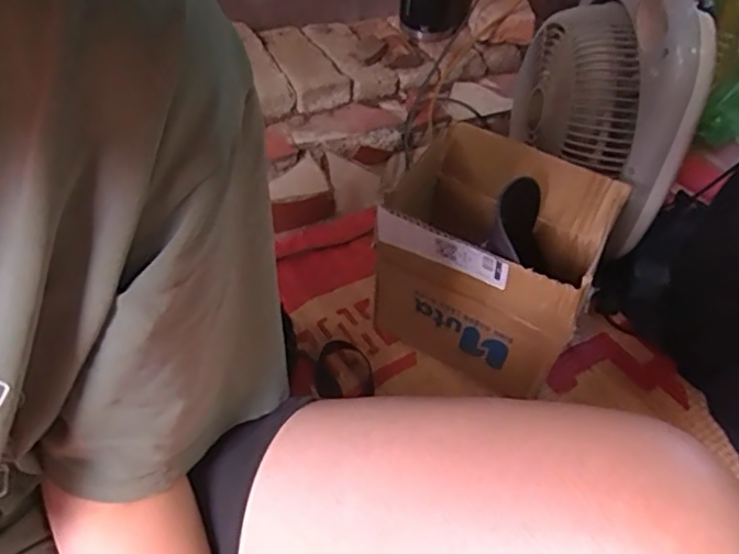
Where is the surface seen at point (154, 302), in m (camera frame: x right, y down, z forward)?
(-0.079, 0.010, 0.236)

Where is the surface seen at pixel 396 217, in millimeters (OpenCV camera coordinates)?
(28, -62, 657)

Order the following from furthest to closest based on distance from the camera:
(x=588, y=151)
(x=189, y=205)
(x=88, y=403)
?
(x=588, y=151) > (x=88, y=403) > (x=189, y=205)

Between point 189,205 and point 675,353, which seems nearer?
point 189,205

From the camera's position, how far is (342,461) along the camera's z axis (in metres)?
0.325

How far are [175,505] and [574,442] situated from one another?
21.9cm

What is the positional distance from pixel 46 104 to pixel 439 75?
918mm

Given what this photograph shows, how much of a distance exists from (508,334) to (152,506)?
1.481 ft

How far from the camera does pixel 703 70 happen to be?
0.680m

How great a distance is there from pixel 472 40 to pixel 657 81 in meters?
0.419

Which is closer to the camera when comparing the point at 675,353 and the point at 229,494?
the point at 229,494

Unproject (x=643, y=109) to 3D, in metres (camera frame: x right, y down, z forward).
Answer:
(0.323, -0.197, 0.737)

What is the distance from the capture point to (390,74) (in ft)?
3.287

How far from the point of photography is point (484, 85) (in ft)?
3.467

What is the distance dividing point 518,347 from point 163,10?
586 millimetres

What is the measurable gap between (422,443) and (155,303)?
14.3cm

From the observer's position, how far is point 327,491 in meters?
0.318

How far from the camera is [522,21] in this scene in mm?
1031

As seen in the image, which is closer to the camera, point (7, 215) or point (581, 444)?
point (7, 215)

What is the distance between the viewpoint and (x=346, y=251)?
933 mm

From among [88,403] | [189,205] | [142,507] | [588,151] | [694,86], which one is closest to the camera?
[189,205]

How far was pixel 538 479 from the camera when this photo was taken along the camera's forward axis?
267 millimetres

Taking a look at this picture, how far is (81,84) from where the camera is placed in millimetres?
183
